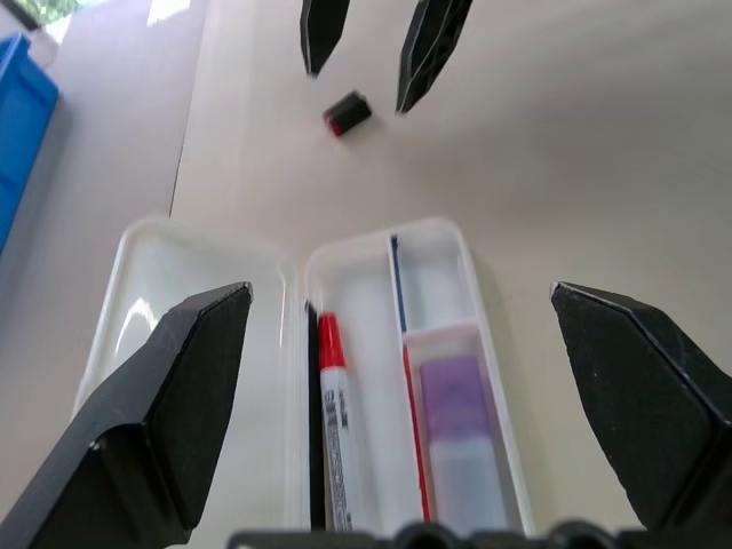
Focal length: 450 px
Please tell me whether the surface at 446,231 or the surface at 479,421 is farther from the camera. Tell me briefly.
The surface at 446,231.

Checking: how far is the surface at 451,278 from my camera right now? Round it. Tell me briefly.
Roughly 0.23 m.

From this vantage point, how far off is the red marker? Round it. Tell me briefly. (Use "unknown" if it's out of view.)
0.20 m from the camera.

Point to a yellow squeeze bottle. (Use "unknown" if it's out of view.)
unknown

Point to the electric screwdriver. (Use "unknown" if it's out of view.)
unknown

